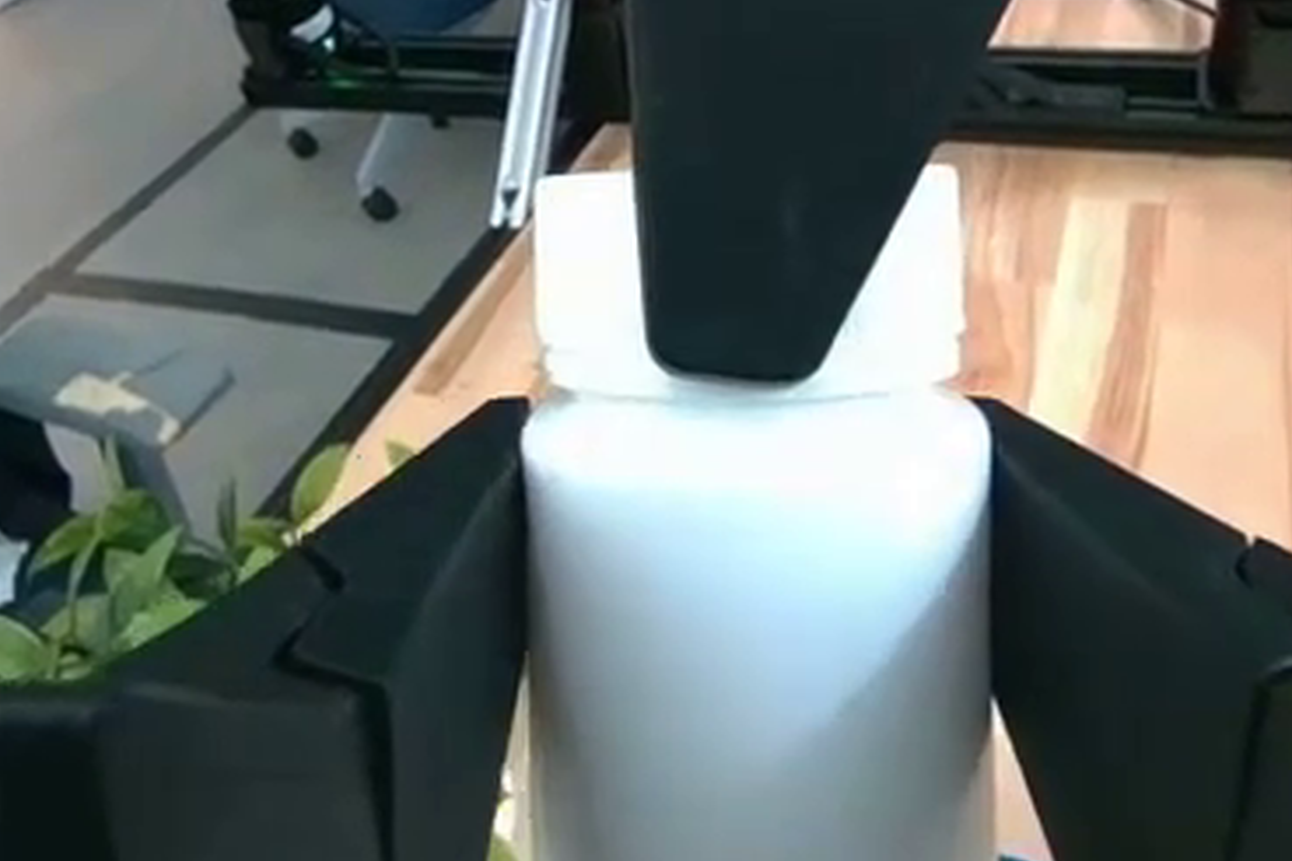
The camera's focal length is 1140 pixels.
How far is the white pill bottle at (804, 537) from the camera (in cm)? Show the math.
True span: about 3.5 cm
Edges: (535, 542), (987, 534)
Span in pixels = sqrt((987 - 535)^2 + (542 - 534)^2) = 452 px
Distance = focal length * true span / span in pixels = 1140 * 3.5 / 452 = 8.8 cm
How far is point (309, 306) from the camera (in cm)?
203.2
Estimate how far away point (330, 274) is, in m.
2.097
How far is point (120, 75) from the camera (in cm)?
302.6
